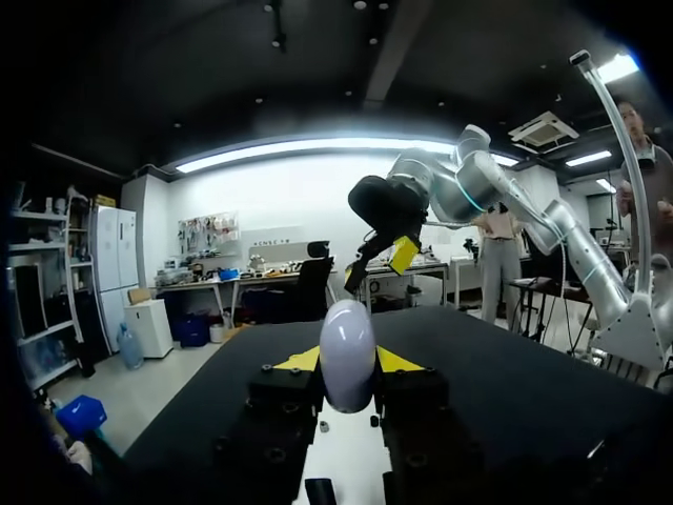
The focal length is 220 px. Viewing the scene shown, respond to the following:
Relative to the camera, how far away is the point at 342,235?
10.253ft

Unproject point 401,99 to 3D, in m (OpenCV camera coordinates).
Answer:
(0.721, -2.433, 2.539)

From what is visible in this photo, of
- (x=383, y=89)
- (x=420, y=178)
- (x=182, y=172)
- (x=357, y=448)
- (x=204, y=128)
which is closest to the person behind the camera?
(x=357, y=448)

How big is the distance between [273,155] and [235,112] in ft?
3.207

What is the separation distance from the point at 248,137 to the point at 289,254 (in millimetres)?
1941

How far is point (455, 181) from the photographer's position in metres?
0.387

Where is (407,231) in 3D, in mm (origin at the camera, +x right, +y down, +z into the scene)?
(65, -39, 253)

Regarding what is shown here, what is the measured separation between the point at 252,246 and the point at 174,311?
5.109 ft

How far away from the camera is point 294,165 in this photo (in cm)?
307.3

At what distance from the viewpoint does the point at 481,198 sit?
1.181 feet

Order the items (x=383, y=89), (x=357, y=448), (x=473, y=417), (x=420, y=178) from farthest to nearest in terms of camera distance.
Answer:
(x=383, y=89), (x=420, y=178), (x=473, y=417), (x=357, y=448)

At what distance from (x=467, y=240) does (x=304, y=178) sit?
2560 mm

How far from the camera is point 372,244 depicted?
0.352 m

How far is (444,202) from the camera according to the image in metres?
0.408

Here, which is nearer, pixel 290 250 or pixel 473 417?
pixel 473 417

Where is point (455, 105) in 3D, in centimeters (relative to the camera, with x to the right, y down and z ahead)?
(165.5, -254.2, 257.6)

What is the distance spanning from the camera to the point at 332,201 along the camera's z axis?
3.125 m

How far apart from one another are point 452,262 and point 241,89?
12.277 ft

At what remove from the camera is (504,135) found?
2.800 m

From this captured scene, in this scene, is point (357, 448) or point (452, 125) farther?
point (452, 125)

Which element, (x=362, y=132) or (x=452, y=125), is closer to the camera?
(x=362, y=132)

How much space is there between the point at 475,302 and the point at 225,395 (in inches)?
150.74

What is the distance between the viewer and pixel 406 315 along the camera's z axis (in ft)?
2.227
